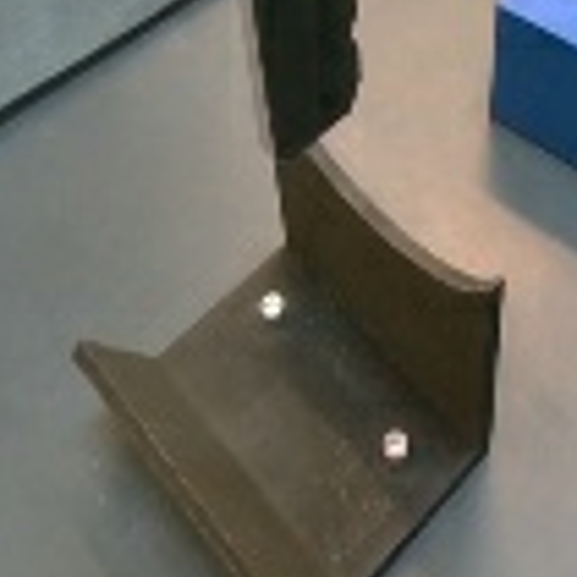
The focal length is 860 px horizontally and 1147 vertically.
Let me check the distance from the spot at <381, 398> to the point near <304, 414>. Measure in inches.
I'd say 1.2 in.

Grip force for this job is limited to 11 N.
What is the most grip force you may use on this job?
11 N

Which is farther away in this picture, the spot at <381, 398> or the spot at <189, 2>?
the spot at <189, 2>

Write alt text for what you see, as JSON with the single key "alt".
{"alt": "A brown angular piece with a curved edge over a grey surface, with a blue object at the upper right"}

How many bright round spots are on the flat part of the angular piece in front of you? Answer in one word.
Two

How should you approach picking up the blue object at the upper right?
Move your camera to see all of it first, since it is cut off by the edge of the view.

